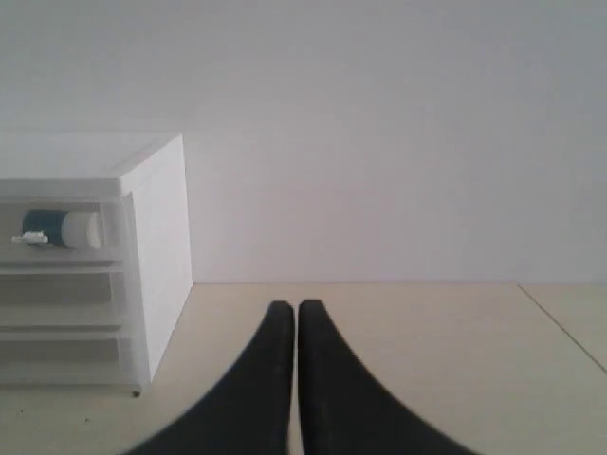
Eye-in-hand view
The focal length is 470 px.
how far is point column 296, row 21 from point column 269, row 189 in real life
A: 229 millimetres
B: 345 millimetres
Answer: A
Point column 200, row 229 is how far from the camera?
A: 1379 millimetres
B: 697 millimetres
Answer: B
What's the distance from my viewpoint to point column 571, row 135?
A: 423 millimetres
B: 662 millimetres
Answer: B
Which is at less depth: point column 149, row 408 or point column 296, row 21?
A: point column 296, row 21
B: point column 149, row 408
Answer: B
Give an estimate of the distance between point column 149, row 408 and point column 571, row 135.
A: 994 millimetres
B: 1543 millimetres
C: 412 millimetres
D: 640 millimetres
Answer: D
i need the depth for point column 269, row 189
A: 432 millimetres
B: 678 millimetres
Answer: B
